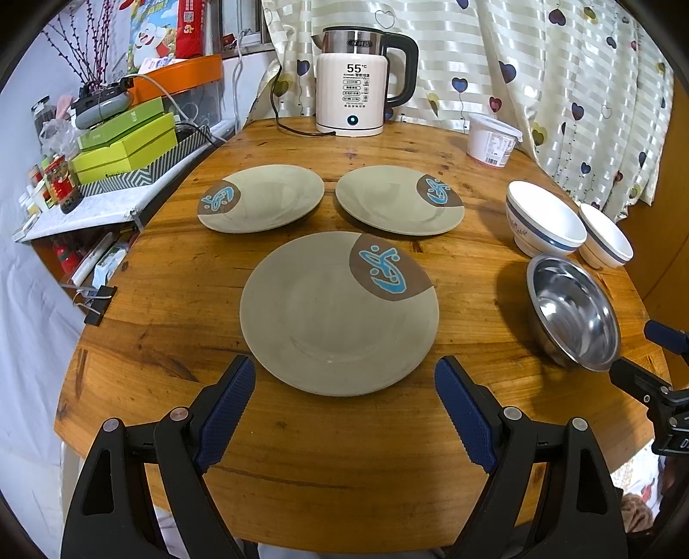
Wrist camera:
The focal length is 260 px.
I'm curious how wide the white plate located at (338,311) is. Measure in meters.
My estimate is 0.148 m.
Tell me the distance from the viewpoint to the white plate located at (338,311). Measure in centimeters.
Estimated at 20.2 cm.
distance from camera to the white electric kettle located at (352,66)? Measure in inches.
It's about 13.9 in away.
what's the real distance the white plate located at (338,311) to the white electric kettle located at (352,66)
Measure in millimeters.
It comes to 446 mm.
